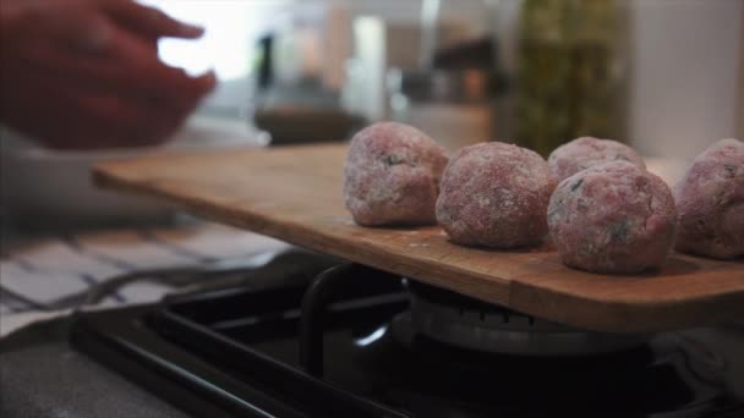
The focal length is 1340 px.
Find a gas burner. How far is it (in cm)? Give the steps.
Pixel: (501, 326)
Edge pixels: (403, 314), (645, 341)
Span in the image = √((645 − 403)² + (341 − 314)²) = 244 px
Physical span ≈ 10.0 cm
Distance = focal length × physical span / span in the image = 1340 × 10.0 / 244 = 54.9 cm
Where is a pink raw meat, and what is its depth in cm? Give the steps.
Pixel: (613, 219)
Edge pixels: (548, 216), (674, 221)
Span in the image = √((674 − 548)² + (221 − 216)²) = 126 px
Physical span ≈ 4.5 cm
Distance = focal length × physical span / span in the image = 1340 × 4.5 / 126 = 47.9 cm
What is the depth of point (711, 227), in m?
0.50
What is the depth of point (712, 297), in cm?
45.0
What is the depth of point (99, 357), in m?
0.62
